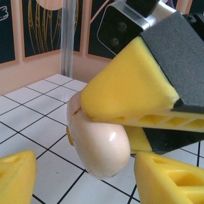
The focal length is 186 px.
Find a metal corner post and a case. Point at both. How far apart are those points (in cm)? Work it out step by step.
Metal corner post: at (69, 21), depth ≈ 79.2 cm
Case: at (100, 143), depth ≈ 8.1 cm
Difference in the image plane ≈ 33.1 cm
Depth difference = 79.2 − 8.1 = 71.1 cm
Straight-line distance = √(difference in the image plane² + depth difference²) = √(33.1² + 71.1²) = 78.4 cm
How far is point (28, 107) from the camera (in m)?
0.583
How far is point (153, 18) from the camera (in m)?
0.149
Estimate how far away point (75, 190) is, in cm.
33.9
